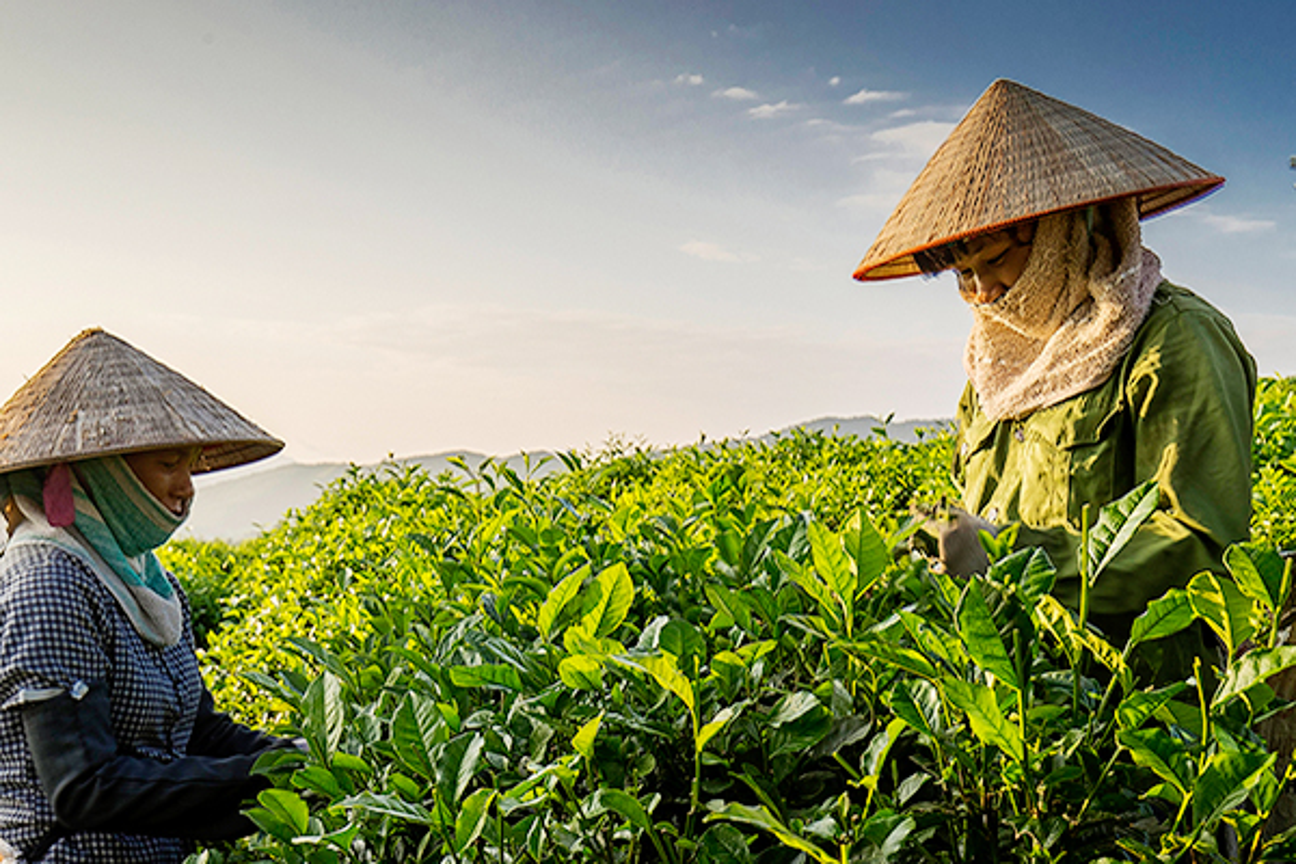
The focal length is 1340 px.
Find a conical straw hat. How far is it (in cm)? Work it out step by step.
Location: (1024, 176)
Edge pixels: (860, 262), (1223, 180)
Apparent span = √((1223 − 860)² + (262 − 180)²) = 372 px
Real span ≈ 43.6 cm
Depth = focal length × real span / apparent span = 1340 × 43.6 / 372 = 157.1 cm
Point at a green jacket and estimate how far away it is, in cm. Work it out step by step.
Location: (1124, 452)
Edge pixels: (1020, 538), (1253, 366)
Apparent span = √((1253 − 1020)² + (538 − 366)²) = 290 px
Real span ≈ 31.1 cm
Depth = focal length × real span / apparent span = 1340 × 31.1 / 290 = 143.7 cm
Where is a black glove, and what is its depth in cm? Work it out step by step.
Location: (130, 778)
Edge pixels: (27, 737), (255, 828)
Apparent span = √((255 − 27)² + (828 − 737)²) = 245 px
Real span ≈ 29.0 cm
Depth = focal length × real span / apparent span = 1340 × 29.0 / 245 = 158.6 cm
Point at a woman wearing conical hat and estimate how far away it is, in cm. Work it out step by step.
Location: (1081, 348)
Edge pixels: (994, 85), (1180, 668)
Apparent span = √((1180 − 994)² + (668 − 85)²) = 612 px
Real span ≈ 70.3 cm
Depth = focal length × real span / apparent span = 1340 × 70.3 / 612 = 153.9 cm
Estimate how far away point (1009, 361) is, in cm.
166.7
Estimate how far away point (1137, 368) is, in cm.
146.0
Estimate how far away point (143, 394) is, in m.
1.779
